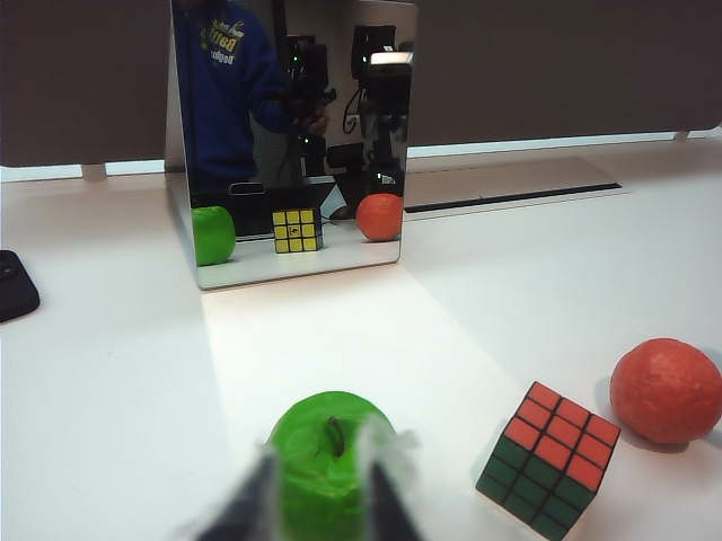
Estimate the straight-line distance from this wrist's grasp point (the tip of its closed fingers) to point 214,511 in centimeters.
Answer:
23.8

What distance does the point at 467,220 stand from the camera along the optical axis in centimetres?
61.3

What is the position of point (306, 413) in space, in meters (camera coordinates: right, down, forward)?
(-0.034, 0.076, 0.274)

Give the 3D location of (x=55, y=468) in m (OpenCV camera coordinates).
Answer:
(-0.184, 0.115, 0.301)

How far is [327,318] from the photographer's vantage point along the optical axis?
0.439 metres

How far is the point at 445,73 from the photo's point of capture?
666mm

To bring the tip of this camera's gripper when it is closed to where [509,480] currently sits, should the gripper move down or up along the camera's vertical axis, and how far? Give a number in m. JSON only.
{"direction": "down", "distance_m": 0.088}

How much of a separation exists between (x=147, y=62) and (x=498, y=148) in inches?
20.23

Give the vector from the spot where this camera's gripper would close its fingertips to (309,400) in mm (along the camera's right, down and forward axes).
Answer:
(-25, 34, 190)

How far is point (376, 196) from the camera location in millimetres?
481

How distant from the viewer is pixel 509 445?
0.299 meters

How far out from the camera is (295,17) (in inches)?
15.45

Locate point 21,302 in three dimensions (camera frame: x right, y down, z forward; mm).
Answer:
(-262, 23, 387)

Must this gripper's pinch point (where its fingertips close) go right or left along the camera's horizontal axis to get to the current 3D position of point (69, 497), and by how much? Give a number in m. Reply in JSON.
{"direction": "left", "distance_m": 0.160}

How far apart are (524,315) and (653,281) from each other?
187mm

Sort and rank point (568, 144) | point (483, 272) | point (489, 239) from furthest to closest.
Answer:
point (568, 144), point (489, 239), point (483, 272)

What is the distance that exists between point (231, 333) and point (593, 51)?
0.664 meters

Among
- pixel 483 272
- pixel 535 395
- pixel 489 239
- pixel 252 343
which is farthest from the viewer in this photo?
pixel 489 239

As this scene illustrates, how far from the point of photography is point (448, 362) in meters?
0.419

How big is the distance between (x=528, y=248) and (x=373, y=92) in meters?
0.258

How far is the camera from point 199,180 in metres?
0.406

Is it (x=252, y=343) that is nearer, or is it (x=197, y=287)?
(x=252, y=343)

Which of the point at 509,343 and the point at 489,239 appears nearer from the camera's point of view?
the point at 509,343

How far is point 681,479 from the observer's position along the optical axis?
0.362m

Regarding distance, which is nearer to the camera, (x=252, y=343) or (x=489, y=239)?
(x=252, y=343)

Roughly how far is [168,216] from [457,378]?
329 millimetres

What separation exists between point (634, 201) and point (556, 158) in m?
0.140
